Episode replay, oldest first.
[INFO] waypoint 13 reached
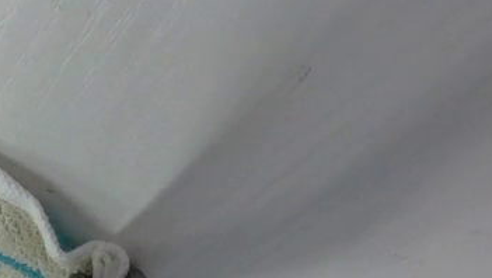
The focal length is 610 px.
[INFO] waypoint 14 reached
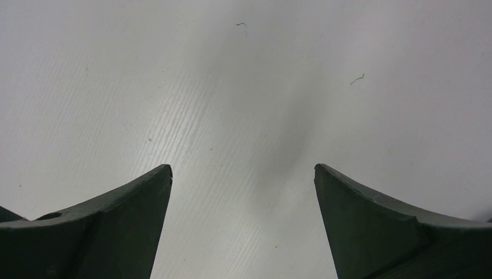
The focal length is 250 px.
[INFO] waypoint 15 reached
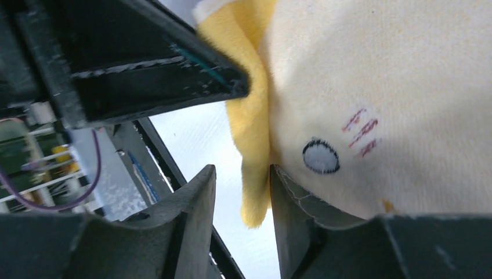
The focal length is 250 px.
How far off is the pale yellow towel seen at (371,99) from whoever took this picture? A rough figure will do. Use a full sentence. The camera is separated from the pale yellow towel seen at (371,99) by 0.10 m.
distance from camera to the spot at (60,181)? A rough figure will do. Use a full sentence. The spot at (60,181) appears at a camera distance of 3.33 m.
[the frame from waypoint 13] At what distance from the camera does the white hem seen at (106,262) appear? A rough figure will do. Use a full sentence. The distance from the camera to the white hem seen at (106,262) comes out to 0.14 m.
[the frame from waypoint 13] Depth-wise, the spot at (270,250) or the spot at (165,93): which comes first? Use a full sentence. Between the spot at (270,250) and the spot at (165,93), the one closer to the camera is the spot at (165,93).
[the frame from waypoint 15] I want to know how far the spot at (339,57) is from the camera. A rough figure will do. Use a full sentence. The range from the camera to the spot at (339,57) is 0.10 m.
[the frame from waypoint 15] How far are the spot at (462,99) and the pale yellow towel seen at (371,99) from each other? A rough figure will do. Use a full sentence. Going straight from the spot at (462,99) to the pale yellow towel seen at (371,99) covers 0.03 m.
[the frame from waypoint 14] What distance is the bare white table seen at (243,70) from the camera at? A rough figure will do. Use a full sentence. The bare white table seen at (243,70) sits 0.27 m from the camera.
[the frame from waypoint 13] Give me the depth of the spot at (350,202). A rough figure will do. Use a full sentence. The camera sees the spot at (350,202) at a depth of 0.13 m.
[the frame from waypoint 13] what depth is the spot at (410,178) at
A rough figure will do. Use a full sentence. From the lens, the spot at (410,178) is about 0.13 m away.
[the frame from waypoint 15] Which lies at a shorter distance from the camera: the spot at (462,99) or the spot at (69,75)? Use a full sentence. For the spot at (462,99) versus the spot at (69,75), closer to the camera is the spot at (462,99).
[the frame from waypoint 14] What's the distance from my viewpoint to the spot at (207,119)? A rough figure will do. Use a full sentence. The spot at (207,119) has a depth from the camera of 0.27 m.
